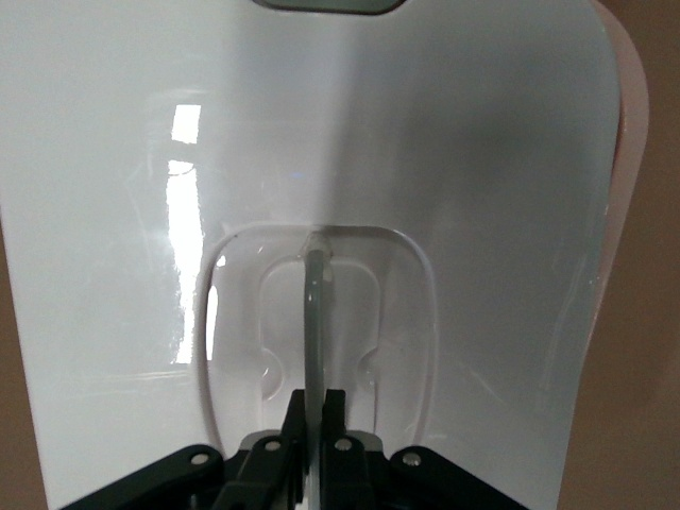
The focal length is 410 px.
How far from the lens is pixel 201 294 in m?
0.172

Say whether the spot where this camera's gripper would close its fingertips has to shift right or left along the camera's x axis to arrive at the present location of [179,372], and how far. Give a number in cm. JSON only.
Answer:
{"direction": "left", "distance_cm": 6.2}

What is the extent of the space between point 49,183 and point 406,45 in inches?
5.64

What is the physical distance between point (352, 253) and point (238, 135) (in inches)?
2.55

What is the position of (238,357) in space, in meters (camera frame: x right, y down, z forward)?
(-0.046, 0.043, 0.180)

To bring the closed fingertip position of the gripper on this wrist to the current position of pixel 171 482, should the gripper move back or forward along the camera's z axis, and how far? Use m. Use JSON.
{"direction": "back", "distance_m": 0.065}

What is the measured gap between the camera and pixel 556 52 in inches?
6.25

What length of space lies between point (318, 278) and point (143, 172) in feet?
0.259

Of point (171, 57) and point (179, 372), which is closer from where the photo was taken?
point (171, 57)

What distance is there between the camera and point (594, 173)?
17.6 centimetres

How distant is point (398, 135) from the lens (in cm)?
16.1

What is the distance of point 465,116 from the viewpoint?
16.2 cm

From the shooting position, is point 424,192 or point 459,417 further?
point 459,417

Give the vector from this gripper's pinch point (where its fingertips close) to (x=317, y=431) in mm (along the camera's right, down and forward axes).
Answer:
(1, -3, -23)

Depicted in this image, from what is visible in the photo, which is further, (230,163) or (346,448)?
(230,163)

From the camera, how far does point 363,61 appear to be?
152mm

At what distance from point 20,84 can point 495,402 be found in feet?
0.761

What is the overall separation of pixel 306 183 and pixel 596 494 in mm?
406

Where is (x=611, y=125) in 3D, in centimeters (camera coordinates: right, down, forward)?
(11.2, -5.6, 17.1)

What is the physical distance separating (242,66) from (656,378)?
1.330 feet

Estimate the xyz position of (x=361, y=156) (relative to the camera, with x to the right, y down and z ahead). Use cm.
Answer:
(0.7, -4.0, 16.2)

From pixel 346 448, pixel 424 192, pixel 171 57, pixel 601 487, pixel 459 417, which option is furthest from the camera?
pixel 601 487

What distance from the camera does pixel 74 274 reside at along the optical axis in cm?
16.4

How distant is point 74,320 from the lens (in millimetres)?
170

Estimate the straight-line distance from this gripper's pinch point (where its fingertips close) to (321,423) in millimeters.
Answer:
30

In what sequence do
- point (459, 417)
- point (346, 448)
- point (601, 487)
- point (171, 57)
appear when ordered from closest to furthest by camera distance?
point (346, 448)
point (171, 57)
point (459, 417)
point (601, 487)

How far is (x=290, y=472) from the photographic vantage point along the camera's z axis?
0.115 metres
